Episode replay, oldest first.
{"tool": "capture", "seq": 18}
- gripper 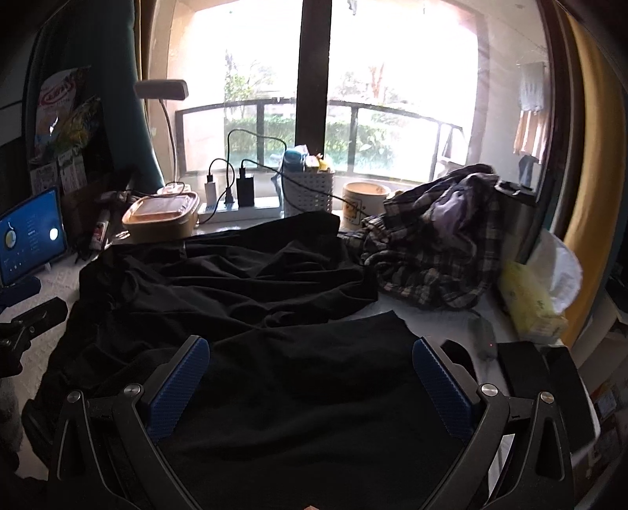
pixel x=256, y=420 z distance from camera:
167 millimeters
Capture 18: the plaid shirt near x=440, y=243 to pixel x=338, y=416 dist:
234 millimeters
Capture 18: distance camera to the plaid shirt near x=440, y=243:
276 millimeters
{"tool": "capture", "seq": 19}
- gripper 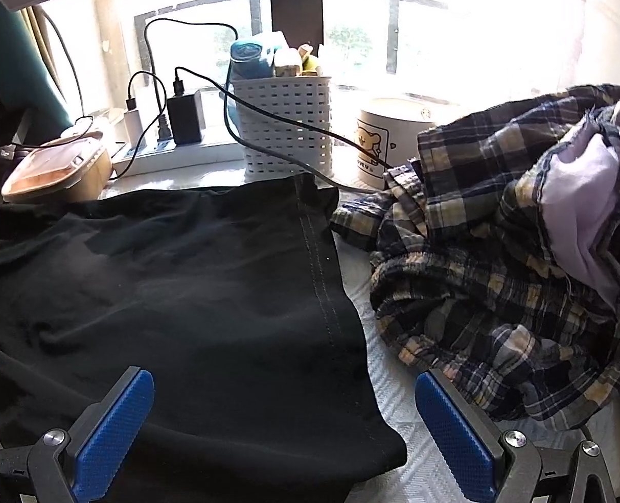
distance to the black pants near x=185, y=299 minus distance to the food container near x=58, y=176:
-86 millimeters
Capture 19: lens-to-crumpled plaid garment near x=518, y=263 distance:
146 millimeters
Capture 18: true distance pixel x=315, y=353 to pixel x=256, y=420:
80 millimeters
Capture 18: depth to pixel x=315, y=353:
205 millimeters
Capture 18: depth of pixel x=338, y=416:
172 millimeters
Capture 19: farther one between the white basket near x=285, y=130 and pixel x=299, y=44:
Pixel x=299, y=44
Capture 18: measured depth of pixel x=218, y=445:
143 millimeters
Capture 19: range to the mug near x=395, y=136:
267 millimeters
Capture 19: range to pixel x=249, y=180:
327 millimeters
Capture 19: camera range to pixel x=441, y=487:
112 millimeters
